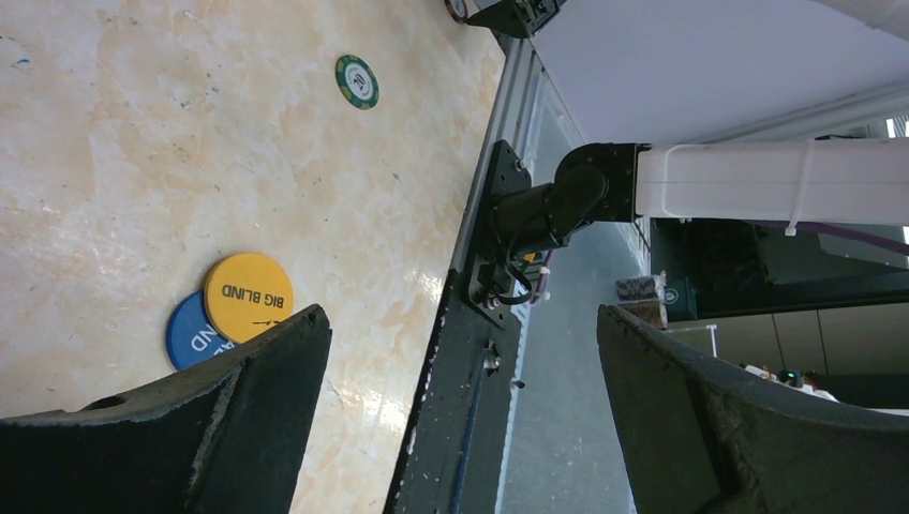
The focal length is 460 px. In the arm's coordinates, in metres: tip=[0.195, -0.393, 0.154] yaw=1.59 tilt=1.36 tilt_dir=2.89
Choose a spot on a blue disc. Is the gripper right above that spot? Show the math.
Blue disc: pixel (197, 343)
Where the gripper would land: (242, 356)
Gap right in the image: about -0.024 m
Gap up in the image: about 0.003 m
Image right, in the arm's axes = (cos(yaw), sin(yaw)) = (cos(1.59), sin(1.59)) = (-0.019, 1.000)
Image up, in the arm's axes = (-sin(yaw), cos(yaw)) = (-1.000, -0.019)
Move = gap right * image right + gap up * image up = -0.024 * (-0.019, 1.000) + 0.003 * (-1.000, -0.019) = (-0.003, -0.024) m
Target = tip + move = (0.195, -0.393) + (-0.003, -0.024) = (0.192, -0.417) m
Length of the move = sqrt((-0.003)^2 + (-0.024)^2) = 0.024 m
Lined up (within 0.02 m)? 0.024 >= 0.02, so no
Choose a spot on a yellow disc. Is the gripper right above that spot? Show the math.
Yellow disc: pixel (248, 283)
Where the gripper would land: (242, 356)
Gap right in the image: about -0.006 m
Gap up in the image: about 0.036 m
Image right, in the arm's axes = (cos(yaw), sin(yaw)) = (cos(1.59), sin(1.59)) = (-0.019, 1.000)
Image up, in the arm's axes = (-sin(yaw), cos(yaw)) = (-1.000, -0.019)
Move = gap right * image right + gap up * image up = -0.006 * (-0.019, 1.000) + 0.036 * (-1.000, -0.019) = (-0.036, -0.007) m
Target = tip + move = (0.195, -0.393) + (-0.036, -0.007) = (0.159, -0.400) m
Length of the move = sqrt((-0.036)^2 + (-0.007)^2) = 0.037 m
Lined up (within 0.02 m)? 0.037 >= 0.02, so no
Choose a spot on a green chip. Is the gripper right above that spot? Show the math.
Green chip: pixel (355, 77)
Where the gripper would land: (242, 356)
Gap right in the image: about 0.047 m
Gap up in the image: about 0.206 m
Image right, in the arm's axes = (cos(yaw), sin(yaw)) = (cos(1.59), sin(1.59)) = (-0.019, 1.000)
Image up, in the arm's axes = (-sin(yaw), cos(yaw)) = (-1.000, -0.019)
Move = gap right * image right + gap up * image up = 0.047 * (-0.019, 1.000) + 0.206 * (-1.000, -0.019) = (-0.207, 0.043) m
Target = tip + move = (0.195, -0.393) + (-0.207, 0.043) = (-0.012, -0.350) m
Length of the move = sqrt((-0.207)^2 + 0.043^2) = 0.211 m
Lined up (within 0.02 m)? 0.211 >= 0.02, so no
